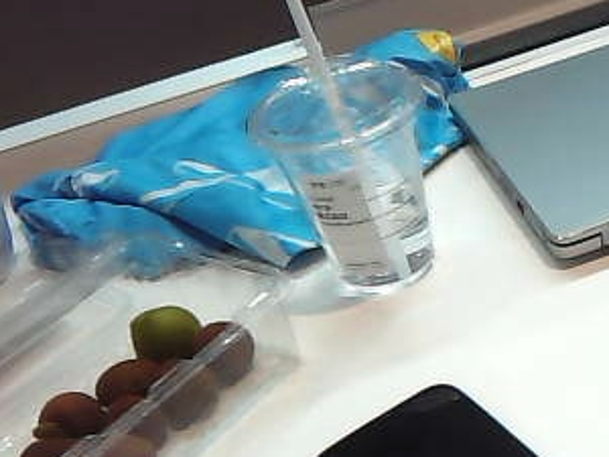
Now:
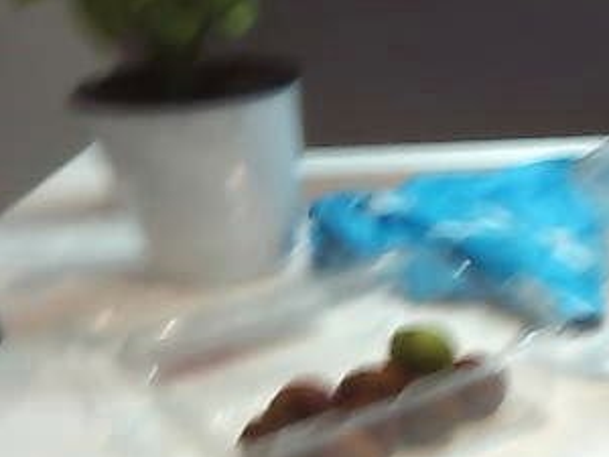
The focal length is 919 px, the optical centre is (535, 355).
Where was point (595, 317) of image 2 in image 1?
[318, 247]
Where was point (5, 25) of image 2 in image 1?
out of view
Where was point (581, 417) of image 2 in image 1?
[327, 349]
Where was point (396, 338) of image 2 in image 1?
[136, 332]
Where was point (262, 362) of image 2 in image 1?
[19, 383]
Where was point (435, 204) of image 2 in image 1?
[136, 174]
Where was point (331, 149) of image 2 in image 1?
[16, 122]
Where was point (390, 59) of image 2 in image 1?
[43, 16]
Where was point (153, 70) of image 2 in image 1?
out of view
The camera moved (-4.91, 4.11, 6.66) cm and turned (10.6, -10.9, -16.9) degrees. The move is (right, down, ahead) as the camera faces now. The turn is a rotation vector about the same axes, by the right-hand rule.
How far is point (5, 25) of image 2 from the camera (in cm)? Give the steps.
Match in image 1: out of view, so can't triangulate
Estimated depth ~ 203.2 cm
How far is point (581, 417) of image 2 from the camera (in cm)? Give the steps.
Match in image 1: (327, 349)
Lens distortion: small
With the camera's turn undone = (327, 349) rotated by (-10.6, 10.9, 16.9) degrees = (488, 482)
Shift in x = 488 - 581 = -93 px
Pixels from centre = 488 - 535 = -47 px
Depth = (focal length * move right - pixels from centre * move ahead) / shift = (919 * (-4.91) - (-47) * 6.66) / (-93) = (-4512.29 - (-313.02)) / (-93) = -4199.27 / (-93) = 45.2 cm
